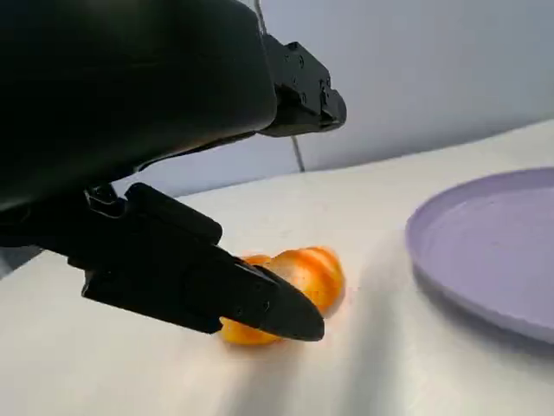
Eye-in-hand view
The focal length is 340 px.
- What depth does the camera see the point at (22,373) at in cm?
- Measured from the camera, the point at (22,373) is 28.8 centimeters away.
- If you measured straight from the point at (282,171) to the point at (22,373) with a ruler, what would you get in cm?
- Going straight from the point at (282,171) to the point at (22,373) covers 43.1 centimeters.
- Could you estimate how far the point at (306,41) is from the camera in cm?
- The range from the camera to the point at (306,41) is 49.0 centimeters.
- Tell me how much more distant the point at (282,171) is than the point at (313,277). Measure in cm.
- The distance from the camera to the point at (282,171) exceeds that to the point at (313,277) by 34.6 centimeters.
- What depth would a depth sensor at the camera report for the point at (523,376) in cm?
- The photo places the point at (523,376) at a depth of 17.3 centimeters.
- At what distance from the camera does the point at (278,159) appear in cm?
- The distance from the camera to the point at (278,159) is 58.5 centimeters.
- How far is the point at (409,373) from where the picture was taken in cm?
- From the lens, the point at (409,373) is about 19.3 centimeters away.
